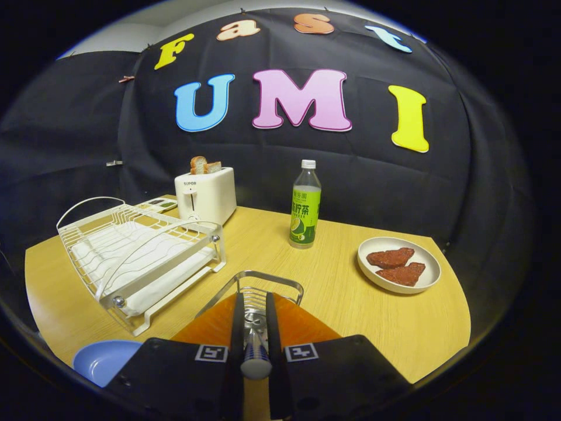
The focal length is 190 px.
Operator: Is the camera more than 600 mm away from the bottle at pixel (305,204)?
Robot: No.
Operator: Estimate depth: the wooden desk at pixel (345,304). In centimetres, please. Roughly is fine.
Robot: 25 cm.
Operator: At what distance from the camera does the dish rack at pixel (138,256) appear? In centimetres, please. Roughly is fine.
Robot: 32 cm.
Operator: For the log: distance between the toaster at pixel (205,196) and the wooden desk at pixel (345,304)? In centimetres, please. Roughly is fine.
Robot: 39 cm.
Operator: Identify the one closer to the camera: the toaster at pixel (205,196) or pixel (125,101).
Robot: The toaster at pixel (205,196).
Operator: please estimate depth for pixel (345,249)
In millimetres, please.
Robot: 417 mm.
